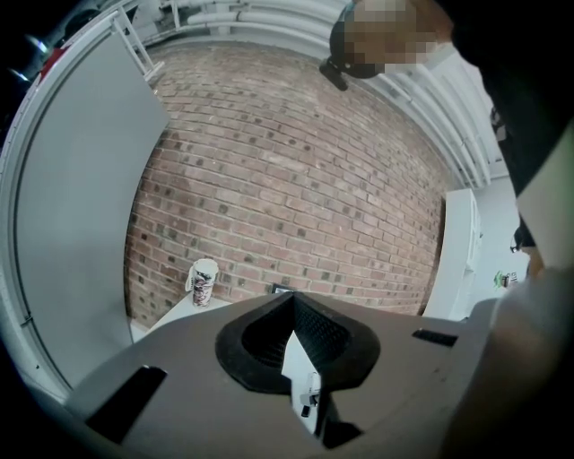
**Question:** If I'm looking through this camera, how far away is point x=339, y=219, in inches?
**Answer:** 25.1 in

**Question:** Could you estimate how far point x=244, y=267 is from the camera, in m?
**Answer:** 0.554 m

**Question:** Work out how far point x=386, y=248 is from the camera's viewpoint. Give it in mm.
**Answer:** 705 mm

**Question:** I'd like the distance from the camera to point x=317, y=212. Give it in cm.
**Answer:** 61.6 cm

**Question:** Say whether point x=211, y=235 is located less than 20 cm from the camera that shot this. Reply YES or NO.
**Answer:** NO

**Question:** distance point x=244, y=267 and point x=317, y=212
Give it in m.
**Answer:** 0.413 m

